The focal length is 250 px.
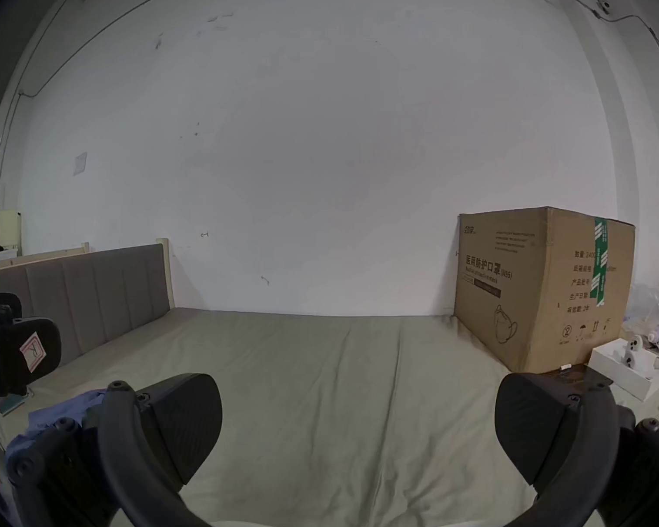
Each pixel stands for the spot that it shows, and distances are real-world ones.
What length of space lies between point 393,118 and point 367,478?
1.267m

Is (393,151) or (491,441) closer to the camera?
(491,441)

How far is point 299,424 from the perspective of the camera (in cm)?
45.6

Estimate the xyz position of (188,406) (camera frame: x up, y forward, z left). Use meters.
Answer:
(-0.048, 0.067, 0.049)

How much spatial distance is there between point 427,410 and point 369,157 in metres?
0.999

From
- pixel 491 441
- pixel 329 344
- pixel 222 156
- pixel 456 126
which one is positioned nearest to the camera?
pixel 491 441

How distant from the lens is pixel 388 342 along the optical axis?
84.2 centimetres

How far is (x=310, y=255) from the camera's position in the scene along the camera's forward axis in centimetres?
113.1

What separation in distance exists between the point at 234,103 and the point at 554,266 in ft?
4.918

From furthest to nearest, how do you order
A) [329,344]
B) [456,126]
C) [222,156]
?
[222,156] → [456,126] → [329,344]

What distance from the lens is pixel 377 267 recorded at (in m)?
1.111

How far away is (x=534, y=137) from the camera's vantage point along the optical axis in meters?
0.906

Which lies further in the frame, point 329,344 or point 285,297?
point 285,297

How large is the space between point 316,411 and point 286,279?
73.0 cm

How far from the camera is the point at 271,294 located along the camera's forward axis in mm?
1177

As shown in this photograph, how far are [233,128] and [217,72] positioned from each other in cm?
42.9

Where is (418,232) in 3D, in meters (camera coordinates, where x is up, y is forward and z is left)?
(0.143, 1.070, -0.403)

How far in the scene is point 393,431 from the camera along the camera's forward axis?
0.421 meters

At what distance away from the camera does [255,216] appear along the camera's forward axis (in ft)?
3.709

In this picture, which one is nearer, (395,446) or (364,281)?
(395,446)

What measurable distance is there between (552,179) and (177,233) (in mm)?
2078

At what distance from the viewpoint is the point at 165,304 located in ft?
3.764

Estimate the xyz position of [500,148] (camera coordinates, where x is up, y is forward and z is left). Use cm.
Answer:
(58.7, 94.9, -84.6)
